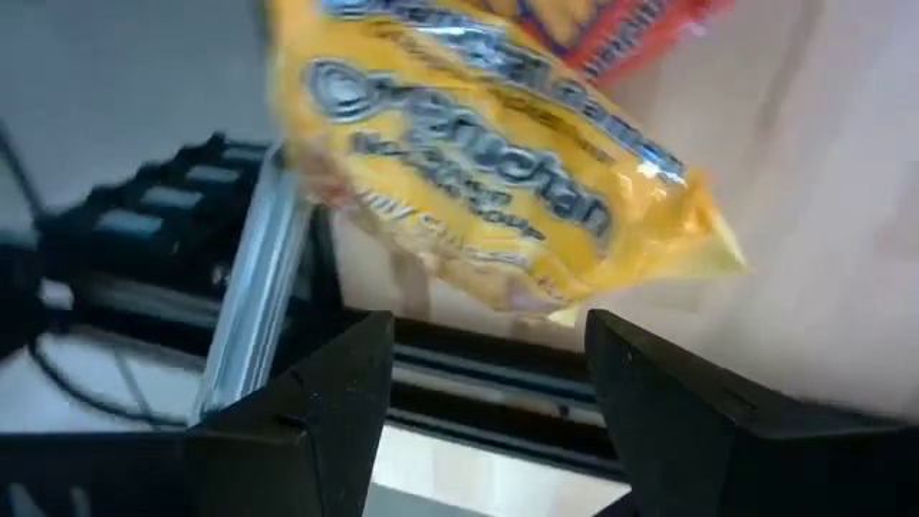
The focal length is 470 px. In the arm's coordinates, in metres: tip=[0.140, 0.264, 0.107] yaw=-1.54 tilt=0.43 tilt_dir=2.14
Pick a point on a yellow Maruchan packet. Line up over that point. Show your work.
Yellow Maruchan packet: at (496, 171)
Going straight down, the gripper lands at: (540, 252)
Error right in the image ≈ -0.014 m
Error up in the image ≈ 0.023 m
Image right, in the arm's axes = (cos(yaw), sin(yaw)) = (cos(-1.54), sin(-1.54)) = (0.031, -1.000)
Image up, in the arm's axes = (-sin(yaw), cos(yaw)) = (1.000, 0.031)
Move = error right × image right + error up × image up = -0.014 × (0.031, -1.000) + 0.023 × (1.000, 0.031) = (0.023, 0.015) m
Target = tip + move = (0.140, 0.264) + (0.023, 0.015) = (0.163, 0.279) m
Distance to move = √(0.023² + 0.015²) = 0.027 m
Lined up to begin with (within 0.02 m)? 0.027 ≥ 0.02, so no
